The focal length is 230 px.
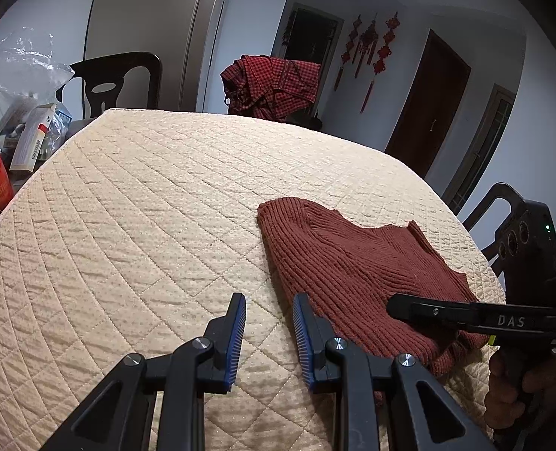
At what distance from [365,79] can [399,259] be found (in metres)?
2.916

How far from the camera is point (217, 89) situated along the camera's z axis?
5.040 feet

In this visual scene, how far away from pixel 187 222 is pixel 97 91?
70.9cm

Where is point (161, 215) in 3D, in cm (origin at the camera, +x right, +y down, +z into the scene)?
(-12.0, -1.2, 21.7)

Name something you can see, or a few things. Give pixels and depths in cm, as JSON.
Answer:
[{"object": "quilted table cover", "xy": [140, 214], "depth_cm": 20.9}]

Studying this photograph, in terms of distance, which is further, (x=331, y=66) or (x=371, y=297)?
(x=331, y=66)

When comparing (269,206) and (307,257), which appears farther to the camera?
(269,206)

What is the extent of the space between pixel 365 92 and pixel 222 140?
8.783ft

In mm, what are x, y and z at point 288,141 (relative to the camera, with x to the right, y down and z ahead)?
(23, -179, 470)

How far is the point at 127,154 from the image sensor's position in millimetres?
293

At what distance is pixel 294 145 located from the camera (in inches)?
18.37

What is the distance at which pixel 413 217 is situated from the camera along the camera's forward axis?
0.366 m

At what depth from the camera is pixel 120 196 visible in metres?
0.220

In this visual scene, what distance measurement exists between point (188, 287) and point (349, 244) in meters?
0.147

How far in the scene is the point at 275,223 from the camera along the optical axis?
0.220m

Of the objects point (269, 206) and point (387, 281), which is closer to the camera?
point (387, 281)

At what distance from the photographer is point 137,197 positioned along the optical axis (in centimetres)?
22.6

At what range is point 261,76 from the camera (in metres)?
0.920
